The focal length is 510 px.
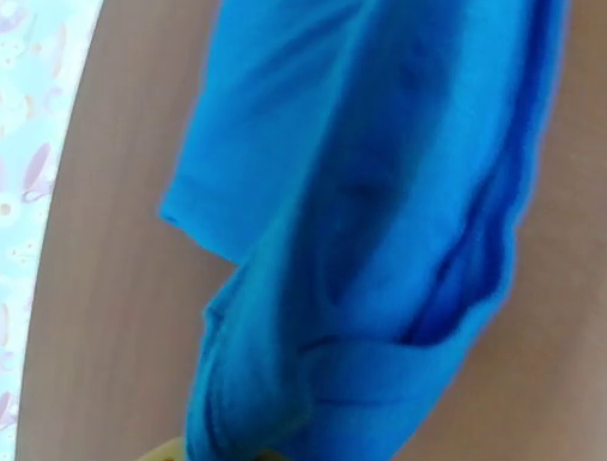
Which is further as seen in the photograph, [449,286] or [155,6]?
[155,6]

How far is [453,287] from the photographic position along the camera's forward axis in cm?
22.2

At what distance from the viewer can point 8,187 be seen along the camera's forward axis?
18.21 inches

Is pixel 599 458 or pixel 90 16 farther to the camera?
pixel 90 16

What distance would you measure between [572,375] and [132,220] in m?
0.333

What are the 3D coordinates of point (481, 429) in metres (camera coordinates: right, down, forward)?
(0.092, 0.098, 0.223)

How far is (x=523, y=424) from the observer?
21.1 cm

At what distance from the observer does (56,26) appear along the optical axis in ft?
1.451

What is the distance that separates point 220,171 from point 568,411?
0.255 meters

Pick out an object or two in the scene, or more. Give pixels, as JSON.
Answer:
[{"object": "blue cloth", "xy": [386, 187]}]

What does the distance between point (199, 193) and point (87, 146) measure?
0.169 metres

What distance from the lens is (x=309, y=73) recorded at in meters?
0.290

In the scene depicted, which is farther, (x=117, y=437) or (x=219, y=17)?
(x=117, y=437)

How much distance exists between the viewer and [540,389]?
208 mm

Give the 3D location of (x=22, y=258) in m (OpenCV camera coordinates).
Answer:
(-0.311, 0.034, 0.499)

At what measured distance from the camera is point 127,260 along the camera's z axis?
0.391m

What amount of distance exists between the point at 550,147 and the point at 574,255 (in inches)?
1.98

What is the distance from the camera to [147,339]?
0.372 m
